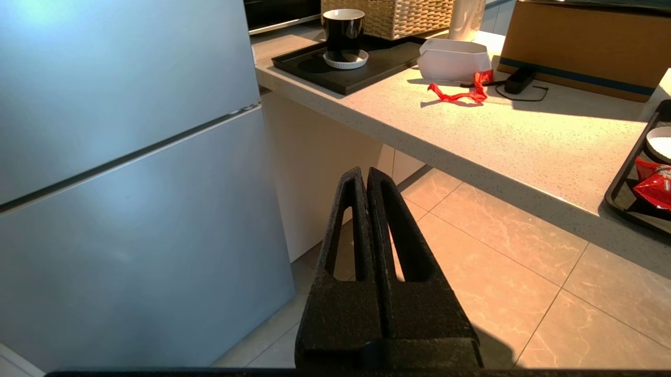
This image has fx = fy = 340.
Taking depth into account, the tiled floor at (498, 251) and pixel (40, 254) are 137.0 cm apart.
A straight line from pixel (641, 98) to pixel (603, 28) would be 15.0 cm long.
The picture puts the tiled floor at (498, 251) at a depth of 132.9 cm.
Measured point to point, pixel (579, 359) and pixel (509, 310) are 22.5 cm apart.
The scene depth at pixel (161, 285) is 78.1 cm.
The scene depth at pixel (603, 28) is 59.8 cm.
